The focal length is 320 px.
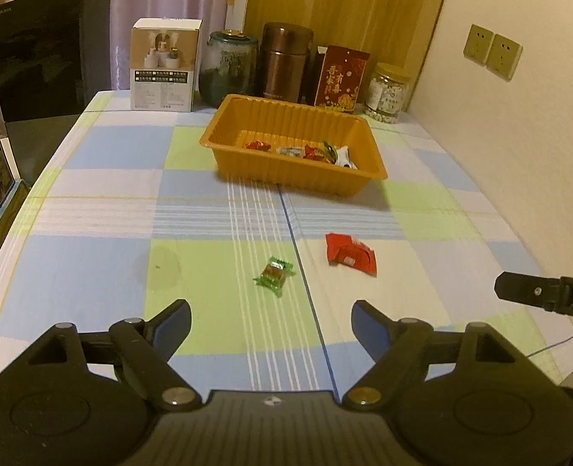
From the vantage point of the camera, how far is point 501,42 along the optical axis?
483mm

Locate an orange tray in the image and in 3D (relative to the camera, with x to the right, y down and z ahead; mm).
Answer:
(238,122), at (-92, -212, 580)

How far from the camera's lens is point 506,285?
180 millimetres

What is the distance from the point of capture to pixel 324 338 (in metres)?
0.316

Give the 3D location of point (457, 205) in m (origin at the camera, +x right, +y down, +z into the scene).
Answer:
(0.333, -0.052, 0.553)

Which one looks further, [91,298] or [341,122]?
[341,122]

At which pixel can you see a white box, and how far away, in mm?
(163, 69), 536 mm

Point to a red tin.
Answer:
[340, 80]

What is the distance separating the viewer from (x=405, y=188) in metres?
0.553

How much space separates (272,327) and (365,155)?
0.335 meters

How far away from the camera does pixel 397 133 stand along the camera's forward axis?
732 mm

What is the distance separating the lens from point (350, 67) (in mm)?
649

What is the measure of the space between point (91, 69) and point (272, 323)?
83.9 cm

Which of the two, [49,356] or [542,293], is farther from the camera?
[542,293]

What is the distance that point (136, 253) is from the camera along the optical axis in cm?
34.2

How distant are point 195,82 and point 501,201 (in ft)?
2.271

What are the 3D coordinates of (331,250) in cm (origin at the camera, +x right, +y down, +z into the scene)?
(5.5, 2.1, 38.8)

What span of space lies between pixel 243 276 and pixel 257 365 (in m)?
0.107

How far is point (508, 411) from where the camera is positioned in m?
0.047

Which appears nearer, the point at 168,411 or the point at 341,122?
the point at 168,411

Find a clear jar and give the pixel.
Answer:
(387, 92)

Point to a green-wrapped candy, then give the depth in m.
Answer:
(274, 273), 0.350 m

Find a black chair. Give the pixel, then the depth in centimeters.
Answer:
(46, 51), 55.4 centimeters
